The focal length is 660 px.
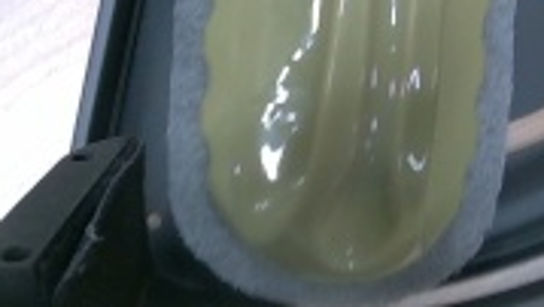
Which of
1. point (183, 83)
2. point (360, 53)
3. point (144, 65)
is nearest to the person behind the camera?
point (360, 53)

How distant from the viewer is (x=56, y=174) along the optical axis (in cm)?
8.8

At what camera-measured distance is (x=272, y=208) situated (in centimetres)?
13.5

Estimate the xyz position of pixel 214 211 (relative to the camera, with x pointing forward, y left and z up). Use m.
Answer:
(0.146, 0.013, -0.013)

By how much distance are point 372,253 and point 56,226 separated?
2.99 inches

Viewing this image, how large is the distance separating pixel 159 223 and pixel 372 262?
0.061m

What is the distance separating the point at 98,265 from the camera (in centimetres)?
8.3

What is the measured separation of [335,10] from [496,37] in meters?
0.039

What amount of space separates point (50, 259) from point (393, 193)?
0.078 metres

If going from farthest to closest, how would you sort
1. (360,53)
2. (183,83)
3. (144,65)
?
(144,65) > (183,83) > (360,53)

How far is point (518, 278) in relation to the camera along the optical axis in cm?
17.9

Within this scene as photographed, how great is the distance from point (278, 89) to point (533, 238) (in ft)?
0.300

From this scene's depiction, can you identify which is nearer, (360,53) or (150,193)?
(360,53)

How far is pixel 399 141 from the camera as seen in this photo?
13.0 cm

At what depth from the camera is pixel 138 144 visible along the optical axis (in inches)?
3.94

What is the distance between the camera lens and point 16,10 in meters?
0.166

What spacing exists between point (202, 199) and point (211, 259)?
1.5 cm

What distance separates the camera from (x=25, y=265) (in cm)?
6.8

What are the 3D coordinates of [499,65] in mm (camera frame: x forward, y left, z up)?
(141, -49, 19)

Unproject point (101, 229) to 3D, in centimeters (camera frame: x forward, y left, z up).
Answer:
(8.4, 2.1, -0.9)

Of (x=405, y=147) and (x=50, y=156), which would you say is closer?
(x=405, y=147)

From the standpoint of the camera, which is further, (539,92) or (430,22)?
(539,92)

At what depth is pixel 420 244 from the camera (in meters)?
0.140
